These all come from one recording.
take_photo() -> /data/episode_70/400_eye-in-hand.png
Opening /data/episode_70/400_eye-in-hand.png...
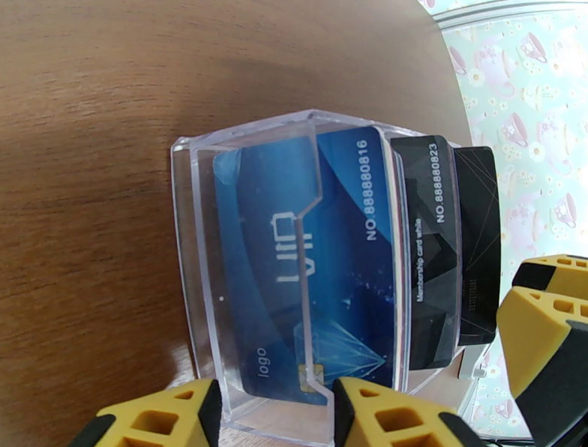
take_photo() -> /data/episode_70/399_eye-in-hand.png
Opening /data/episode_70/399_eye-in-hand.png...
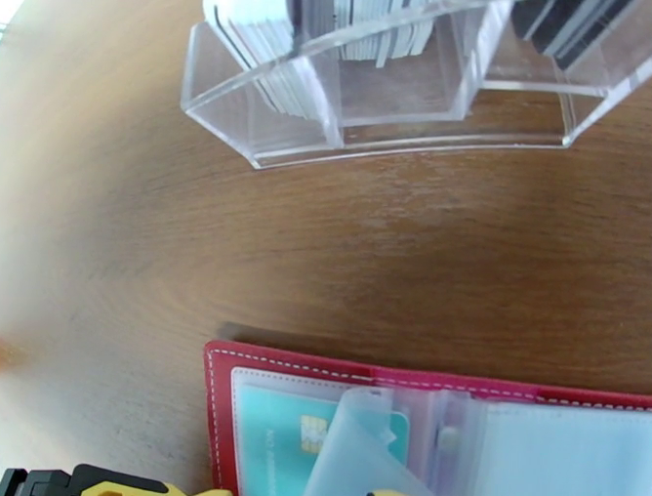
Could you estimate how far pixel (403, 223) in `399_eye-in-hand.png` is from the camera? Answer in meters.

approximately 0.105 m

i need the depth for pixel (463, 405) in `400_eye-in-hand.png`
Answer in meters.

approximately 0.465 m

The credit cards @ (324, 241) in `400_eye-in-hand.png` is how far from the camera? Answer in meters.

approximately 0.078 m

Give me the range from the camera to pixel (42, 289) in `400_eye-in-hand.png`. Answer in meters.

approximately 0.064 m

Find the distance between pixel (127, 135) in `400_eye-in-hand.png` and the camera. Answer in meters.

approximately 0.085 m

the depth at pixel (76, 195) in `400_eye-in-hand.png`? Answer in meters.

approximately 0.073 m

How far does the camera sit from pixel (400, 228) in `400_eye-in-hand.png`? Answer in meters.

approximately 0.074 m

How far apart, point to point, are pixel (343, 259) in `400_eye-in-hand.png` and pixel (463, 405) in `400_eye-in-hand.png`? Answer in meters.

approximately 0.609 m

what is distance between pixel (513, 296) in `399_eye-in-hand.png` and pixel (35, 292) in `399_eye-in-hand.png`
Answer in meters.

approximately 0.273 m

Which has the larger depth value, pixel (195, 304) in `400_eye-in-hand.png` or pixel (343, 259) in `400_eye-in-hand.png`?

pixel (195, 304) in `400_eye-in-hand.png`

